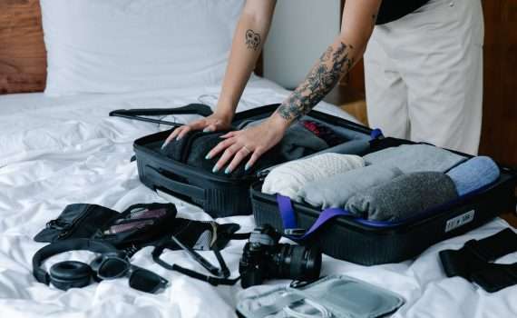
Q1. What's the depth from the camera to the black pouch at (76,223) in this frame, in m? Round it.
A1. 1.88 meters

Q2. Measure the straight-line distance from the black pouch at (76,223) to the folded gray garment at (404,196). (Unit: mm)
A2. 636 millimeters

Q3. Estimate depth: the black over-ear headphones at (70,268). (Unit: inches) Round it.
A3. 66 inches

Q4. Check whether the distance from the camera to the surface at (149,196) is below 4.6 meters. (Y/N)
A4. Y

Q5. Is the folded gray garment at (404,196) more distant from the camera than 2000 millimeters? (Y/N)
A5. N

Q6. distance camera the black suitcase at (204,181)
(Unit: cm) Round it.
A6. 193 centimeters

